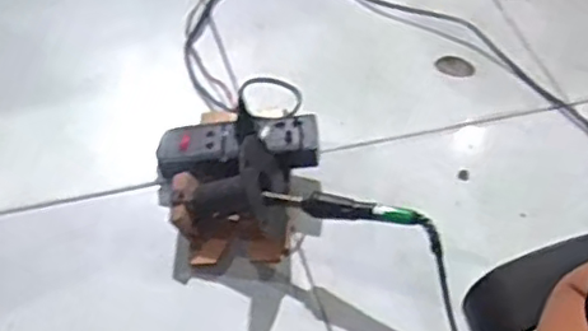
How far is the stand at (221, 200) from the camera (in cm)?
75.2
